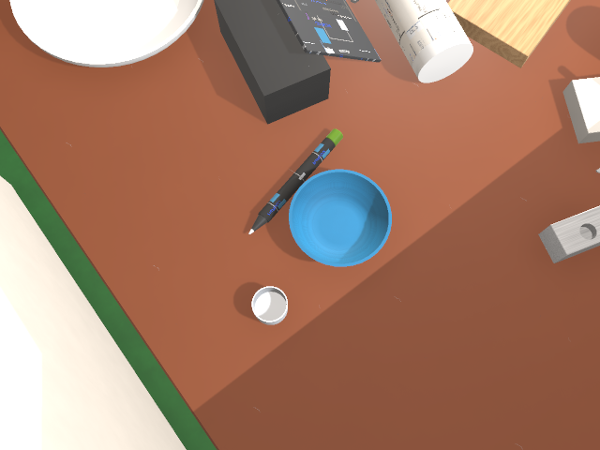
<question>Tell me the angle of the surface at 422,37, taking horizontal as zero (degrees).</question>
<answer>40 deg</answer>
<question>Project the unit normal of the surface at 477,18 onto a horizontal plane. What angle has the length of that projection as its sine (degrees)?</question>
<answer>0 deg</answer>
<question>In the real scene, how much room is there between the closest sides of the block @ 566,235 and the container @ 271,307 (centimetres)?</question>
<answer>26.6 cm</answer>
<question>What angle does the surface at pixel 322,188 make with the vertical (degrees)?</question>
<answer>40 deg</answer>
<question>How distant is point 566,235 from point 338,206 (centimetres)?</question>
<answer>22.4 cm</answer>
